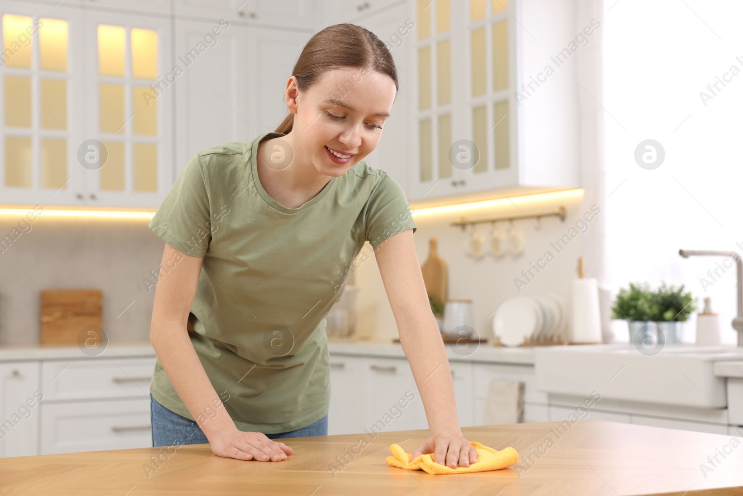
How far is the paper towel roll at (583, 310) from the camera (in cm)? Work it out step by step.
Endpoints: (584, 277), (586, 343)
Actual size ~ 24.0 cm
Size in pixels = sqrt((586 - 584)**2 + (343 - 277)**2) = 66 px
Focal length ~ 790 px
Distance = focal length * actual size / size in pixels = 790 * 24.0 / 66 = 287.3 cm
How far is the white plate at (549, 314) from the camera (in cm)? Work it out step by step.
Endpoints: (549, 294), (552, 339)
Actual size ~ 17.4 cm
Size in pixels = sqrt((552 - 549)**2 + (339 - 294)**2) = 45 px
Distance = focal length * actual size / size in pixels = 790 * 17.4 / 45 = 305.5 cm
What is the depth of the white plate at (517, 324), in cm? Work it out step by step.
Endpoints: (492, 321), (542, 321)
Actual size ~ 18.9 cm
Size in pixels = 542 - 492 = 50 px
Distance = focal length * actual size / size in pixels = 790 * 18.9 / 50 = 298.6 cm
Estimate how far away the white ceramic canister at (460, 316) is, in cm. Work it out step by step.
Endpoints: (457, 300), (457, 339)
Actual size ~ 16.2 cm
Size in pixels = 339 - 300 = 39 px
Distance = focal length * actual size / size in pixels = 790 * 16.2 / 39 = 328.2 cm
